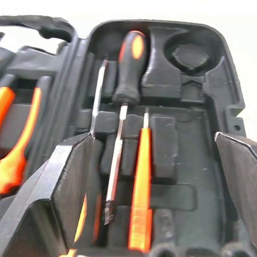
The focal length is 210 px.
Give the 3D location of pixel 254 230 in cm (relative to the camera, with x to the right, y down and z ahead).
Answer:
(4.3, 3.5, 7.0)

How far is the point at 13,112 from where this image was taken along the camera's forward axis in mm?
181

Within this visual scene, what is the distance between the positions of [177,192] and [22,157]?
115 millimetres

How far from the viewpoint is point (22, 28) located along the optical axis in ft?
0.750

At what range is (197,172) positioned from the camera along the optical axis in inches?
6.30

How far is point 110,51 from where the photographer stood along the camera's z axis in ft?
0.719

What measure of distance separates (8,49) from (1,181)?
5.39 inches

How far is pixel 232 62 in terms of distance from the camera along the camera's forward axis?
18.8 centimetres

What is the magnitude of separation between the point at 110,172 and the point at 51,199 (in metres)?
0.094

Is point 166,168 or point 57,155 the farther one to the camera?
point 166,168

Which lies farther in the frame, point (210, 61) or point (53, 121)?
point (210, 61)

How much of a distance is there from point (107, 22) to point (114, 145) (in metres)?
0.137

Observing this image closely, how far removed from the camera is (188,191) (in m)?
0.153

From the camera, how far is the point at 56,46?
21.4 cm

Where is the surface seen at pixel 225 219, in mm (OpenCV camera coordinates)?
(65, 61, 138)

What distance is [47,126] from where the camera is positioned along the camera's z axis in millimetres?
164

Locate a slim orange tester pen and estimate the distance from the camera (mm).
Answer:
(141, 187), 138 mm

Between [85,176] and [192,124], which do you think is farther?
[192,124]
